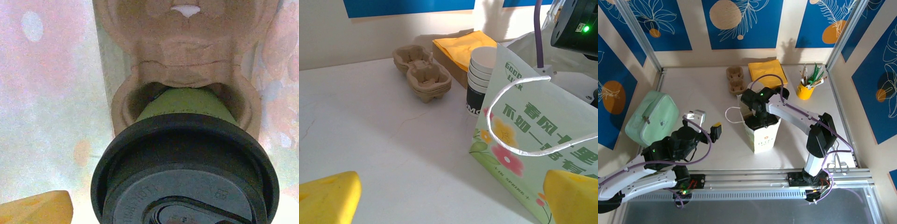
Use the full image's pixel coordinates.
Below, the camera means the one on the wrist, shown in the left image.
alignment offset from the gripper axis to the takeout coffee seen at (x=185, y=176): 0.1 cm to the left / 1.4 cm up
